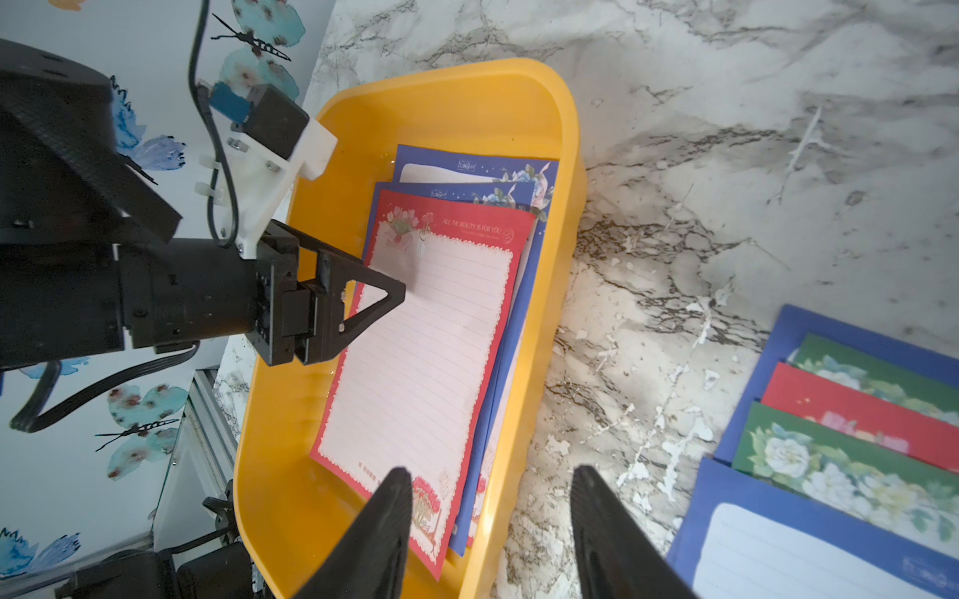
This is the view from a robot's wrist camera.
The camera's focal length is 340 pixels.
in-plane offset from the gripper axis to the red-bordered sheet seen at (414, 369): Left: 2.2 inches and down: 3.3 inches.
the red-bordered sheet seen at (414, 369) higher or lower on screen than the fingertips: Higher.
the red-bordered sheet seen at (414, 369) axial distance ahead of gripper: 6.2 inches.
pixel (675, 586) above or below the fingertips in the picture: Below.
